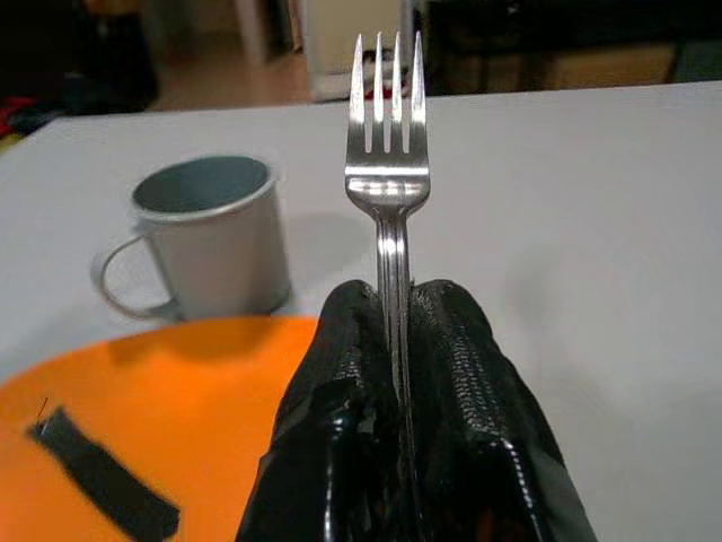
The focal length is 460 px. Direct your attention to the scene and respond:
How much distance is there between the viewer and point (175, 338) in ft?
0.81

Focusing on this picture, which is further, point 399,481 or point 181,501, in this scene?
point 181,501

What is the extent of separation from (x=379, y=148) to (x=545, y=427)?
8.4 centimetres

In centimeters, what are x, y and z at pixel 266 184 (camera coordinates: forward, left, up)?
(25.2, 5.1, 4.6)

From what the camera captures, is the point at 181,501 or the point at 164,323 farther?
the point at 164,323

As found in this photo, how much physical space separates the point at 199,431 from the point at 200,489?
2.8 centimetres

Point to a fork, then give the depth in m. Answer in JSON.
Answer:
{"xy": [387, 181], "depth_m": 0.119}

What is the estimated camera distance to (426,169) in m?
0.12

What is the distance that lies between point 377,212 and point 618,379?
0.18 meters

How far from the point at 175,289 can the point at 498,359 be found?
0.22 meters

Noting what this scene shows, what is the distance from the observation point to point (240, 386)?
22.9cm

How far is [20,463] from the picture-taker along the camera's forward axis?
0.20m

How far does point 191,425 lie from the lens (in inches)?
8.40

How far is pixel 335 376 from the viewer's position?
2.49 inches

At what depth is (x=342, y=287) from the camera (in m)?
0.09

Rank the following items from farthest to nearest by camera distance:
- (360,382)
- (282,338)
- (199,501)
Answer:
(282,338) → (199,501) → (360,382)

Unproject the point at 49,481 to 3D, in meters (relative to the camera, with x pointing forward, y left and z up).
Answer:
(0.192, 0.130, -0.089)

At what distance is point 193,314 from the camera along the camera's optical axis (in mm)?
260
